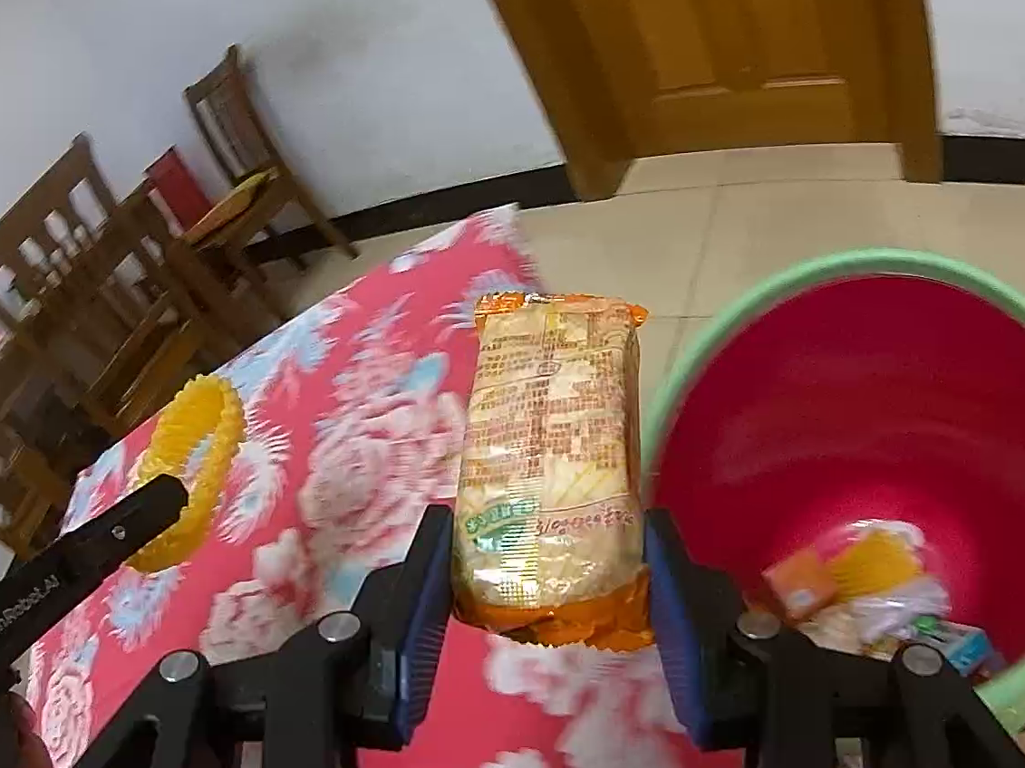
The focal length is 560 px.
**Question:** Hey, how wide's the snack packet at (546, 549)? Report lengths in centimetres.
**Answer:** around 3.8cm

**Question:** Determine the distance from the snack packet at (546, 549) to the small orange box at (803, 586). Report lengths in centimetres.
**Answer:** around 33.9cm

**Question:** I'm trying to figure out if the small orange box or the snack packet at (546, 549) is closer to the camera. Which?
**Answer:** the snack packet

